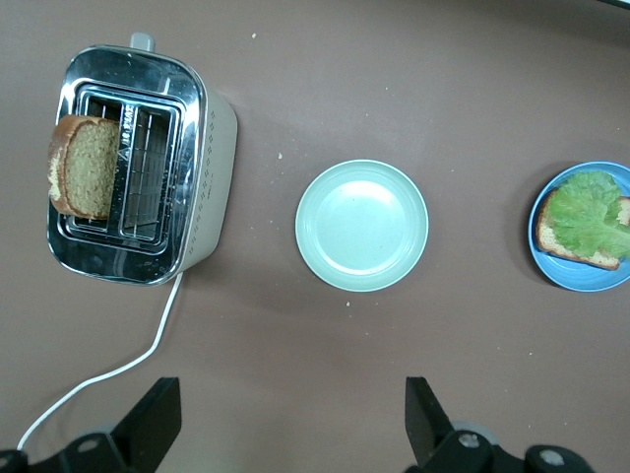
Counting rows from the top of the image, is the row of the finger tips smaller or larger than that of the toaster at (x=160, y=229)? larger
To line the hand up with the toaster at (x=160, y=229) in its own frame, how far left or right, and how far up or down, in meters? 0.160m to the left / 0.053m up
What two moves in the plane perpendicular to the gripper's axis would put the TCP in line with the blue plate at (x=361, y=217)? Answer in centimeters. 7.6cm to the right / 6.0cm up
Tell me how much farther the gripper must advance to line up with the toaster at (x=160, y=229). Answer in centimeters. 25.2cm
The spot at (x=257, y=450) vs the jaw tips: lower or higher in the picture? lower
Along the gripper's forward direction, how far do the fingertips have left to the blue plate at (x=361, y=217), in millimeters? 428mm
